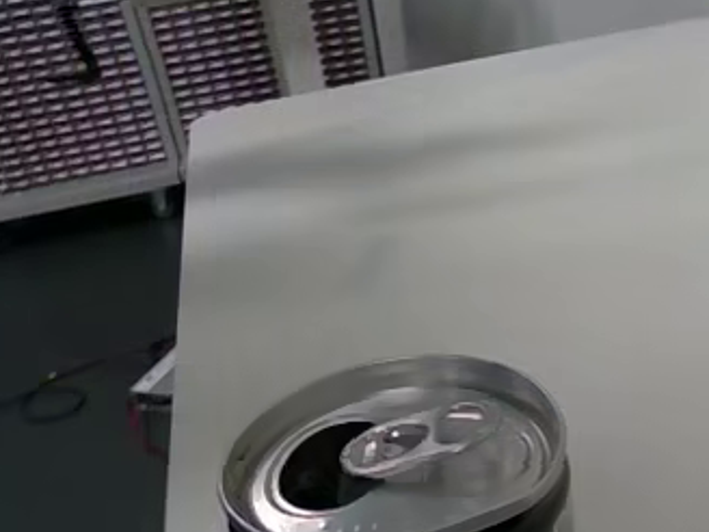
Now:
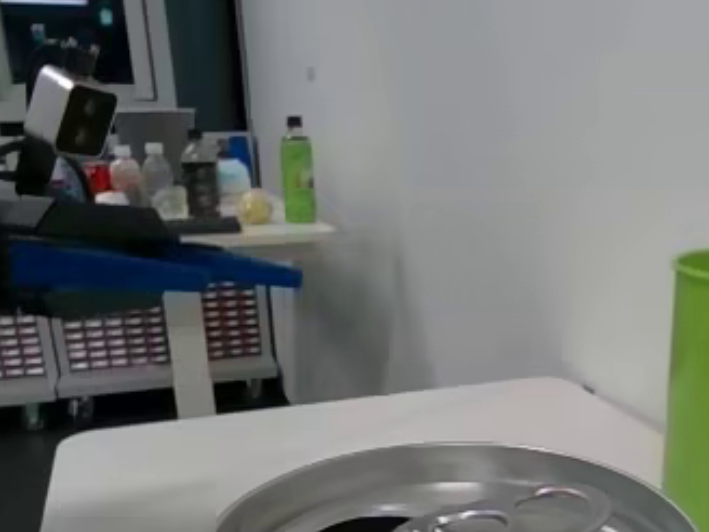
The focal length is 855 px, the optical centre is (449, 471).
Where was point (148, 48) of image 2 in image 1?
out of view
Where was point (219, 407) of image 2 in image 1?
hidden
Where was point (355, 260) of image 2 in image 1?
out of view
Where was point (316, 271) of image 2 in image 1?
[428, 0]
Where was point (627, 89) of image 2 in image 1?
out of view
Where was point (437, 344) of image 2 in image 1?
[569, 35]
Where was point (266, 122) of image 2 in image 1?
out of view
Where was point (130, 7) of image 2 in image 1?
out of view
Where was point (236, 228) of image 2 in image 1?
out of view
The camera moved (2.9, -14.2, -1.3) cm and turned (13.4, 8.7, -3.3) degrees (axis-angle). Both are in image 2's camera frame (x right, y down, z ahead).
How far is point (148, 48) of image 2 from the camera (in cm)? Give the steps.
Same point in image 1: out of view, so can't triangulate
Depth by eye ≈ 333.1 cm
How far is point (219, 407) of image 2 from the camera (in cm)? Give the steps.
Same point in image 1: hidden, so can't triangulate
Depth by eye ≈ 357.1 cm
